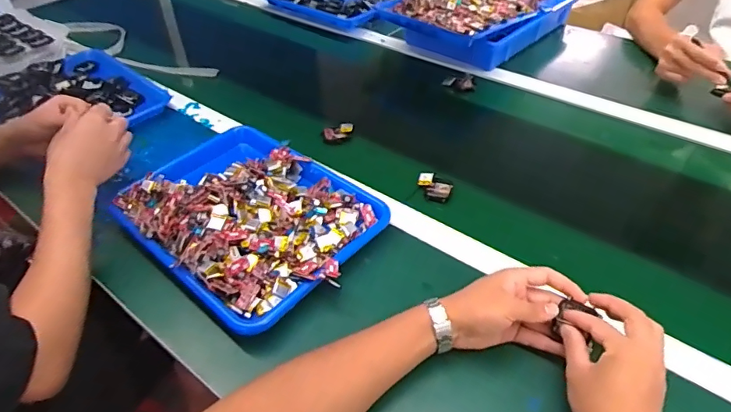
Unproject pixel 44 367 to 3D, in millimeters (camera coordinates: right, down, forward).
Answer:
(-328, 164, 487)

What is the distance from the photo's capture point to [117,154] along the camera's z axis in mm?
623

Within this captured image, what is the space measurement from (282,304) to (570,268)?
1.137 feet

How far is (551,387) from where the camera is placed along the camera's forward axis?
18.38 inches

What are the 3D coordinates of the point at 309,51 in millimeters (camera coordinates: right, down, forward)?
(-106, -293, 910)

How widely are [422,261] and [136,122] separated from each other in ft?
1.817

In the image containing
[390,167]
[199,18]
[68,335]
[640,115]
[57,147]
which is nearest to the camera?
[68,335]

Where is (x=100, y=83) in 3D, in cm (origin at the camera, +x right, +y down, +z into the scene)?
(-50.7, -23.4, 91.5)

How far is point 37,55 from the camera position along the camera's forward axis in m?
0.979

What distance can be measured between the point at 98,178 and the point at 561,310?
0.554m

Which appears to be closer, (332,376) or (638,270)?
(332,376)

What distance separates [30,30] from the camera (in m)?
1.018

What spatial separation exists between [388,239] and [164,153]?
420 millimetres

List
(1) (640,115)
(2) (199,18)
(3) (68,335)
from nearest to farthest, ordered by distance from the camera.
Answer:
(3) (68,335), (1) (640,115), (2) (199,18)

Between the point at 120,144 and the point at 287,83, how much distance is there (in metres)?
0.369

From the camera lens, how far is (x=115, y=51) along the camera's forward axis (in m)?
1.030

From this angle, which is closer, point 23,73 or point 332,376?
point 332,376

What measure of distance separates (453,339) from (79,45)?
1045mm

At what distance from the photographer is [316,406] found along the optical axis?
0.421 metres

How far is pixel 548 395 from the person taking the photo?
1.513 ft

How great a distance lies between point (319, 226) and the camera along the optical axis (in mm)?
612

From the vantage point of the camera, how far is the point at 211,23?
5.205ft
